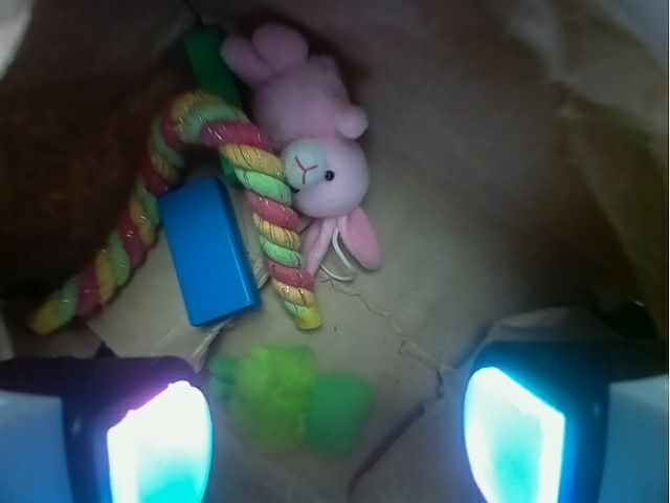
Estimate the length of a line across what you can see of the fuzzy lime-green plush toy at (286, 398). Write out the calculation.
Physical size ≈ 7.7 cm
Opposite edges: (214, 395), (372, 403)
Apparent size = √((372 − 214)² + (403 − 395)²) = 158 px
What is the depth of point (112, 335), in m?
0.172
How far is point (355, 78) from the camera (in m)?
0.144
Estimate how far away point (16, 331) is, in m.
0.142
